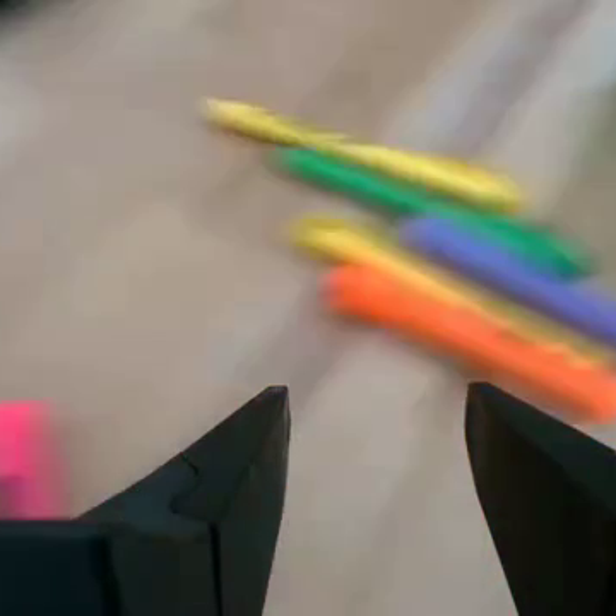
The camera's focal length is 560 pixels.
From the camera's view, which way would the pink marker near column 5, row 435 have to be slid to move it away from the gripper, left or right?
left
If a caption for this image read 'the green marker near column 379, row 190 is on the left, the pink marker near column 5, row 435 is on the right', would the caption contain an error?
yes
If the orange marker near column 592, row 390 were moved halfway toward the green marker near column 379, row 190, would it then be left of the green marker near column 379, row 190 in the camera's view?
no
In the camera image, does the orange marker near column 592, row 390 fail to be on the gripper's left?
yes
